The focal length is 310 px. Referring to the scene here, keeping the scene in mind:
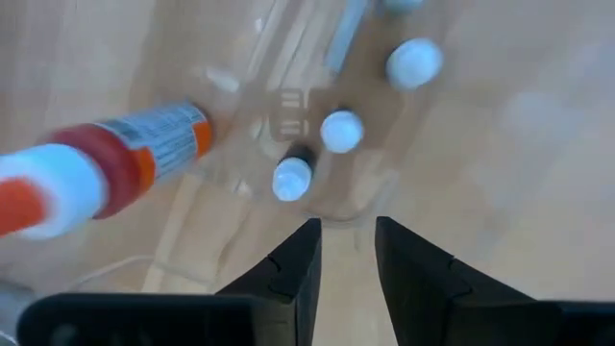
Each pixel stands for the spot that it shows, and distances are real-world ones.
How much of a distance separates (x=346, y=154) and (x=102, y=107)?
15.4 centimetres

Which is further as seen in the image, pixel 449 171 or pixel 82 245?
pixel 82 245

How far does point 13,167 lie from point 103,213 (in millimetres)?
30

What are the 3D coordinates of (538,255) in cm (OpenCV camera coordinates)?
(14.9, 5.1, 20.1)

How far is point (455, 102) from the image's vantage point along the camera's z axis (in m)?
0.176

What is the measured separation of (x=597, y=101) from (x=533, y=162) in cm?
4.4

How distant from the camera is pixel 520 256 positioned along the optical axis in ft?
0.662

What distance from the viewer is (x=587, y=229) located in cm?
19.3

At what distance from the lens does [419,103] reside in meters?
0.177

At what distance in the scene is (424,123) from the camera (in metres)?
0.181

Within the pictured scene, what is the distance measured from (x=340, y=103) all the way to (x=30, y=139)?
0.664 feet

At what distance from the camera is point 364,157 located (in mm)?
190

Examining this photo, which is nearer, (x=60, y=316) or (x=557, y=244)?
(x=60, y=316)

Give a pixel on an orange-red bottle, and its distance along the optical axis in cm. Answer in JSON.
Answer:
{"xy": [115, 163], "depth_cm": 11.4}

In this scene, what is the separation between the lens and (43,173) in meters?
0.095

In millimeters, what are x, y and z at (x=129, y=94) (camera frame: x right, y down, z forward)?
(-110, -50, 188)

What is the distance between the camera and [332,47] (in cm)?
17.1

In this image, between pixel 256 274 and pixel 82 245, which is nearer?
pixel 256 274
